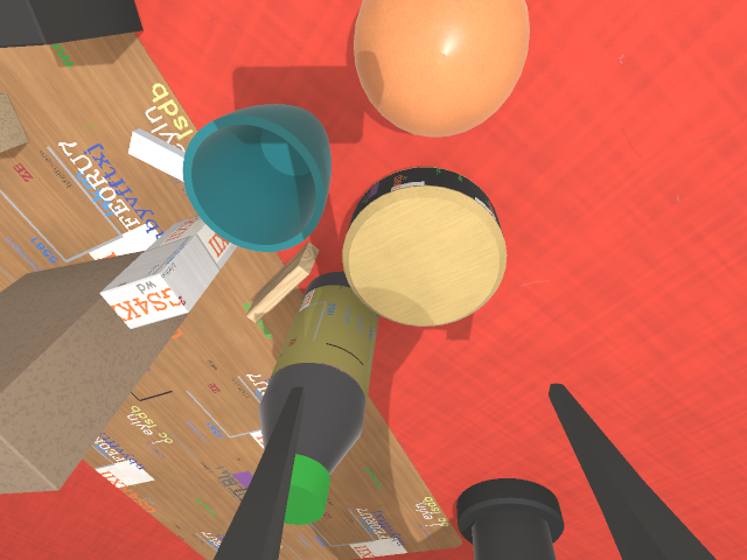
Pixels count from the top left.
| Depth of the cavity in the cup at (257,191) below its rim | 61 mm |
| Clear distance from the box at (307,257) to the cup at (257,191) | 33 mm |
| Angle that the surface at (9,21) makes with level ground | 0° |
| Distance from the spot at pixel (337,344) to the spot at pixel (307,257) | 59 mm |
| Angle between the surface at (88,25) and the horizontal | 90° |
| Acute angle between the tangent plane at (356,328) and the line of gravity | 0° |
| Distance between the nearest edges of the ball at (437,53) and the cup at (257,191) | 26 mm |
